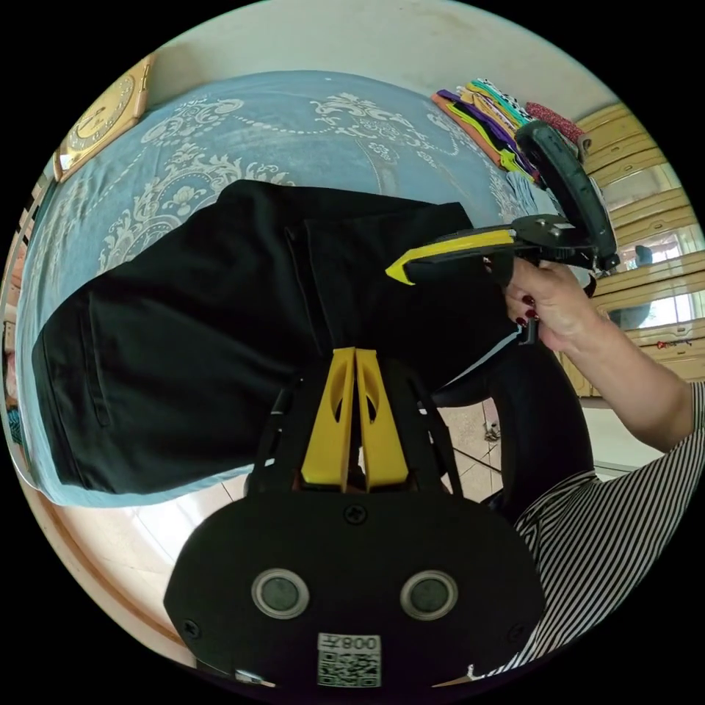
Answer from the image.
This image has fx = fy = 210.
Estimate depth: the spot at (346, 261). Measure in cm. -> 29cm
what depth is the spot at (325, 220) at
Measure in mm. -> 291mm
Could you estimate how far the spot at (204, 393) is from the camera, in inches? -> 8in
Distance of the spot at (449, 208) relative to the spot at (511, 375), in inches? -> 18in
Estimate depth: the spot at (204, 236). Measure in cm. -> 21cm
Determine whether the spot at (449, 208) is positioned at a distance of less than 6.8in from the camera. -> no
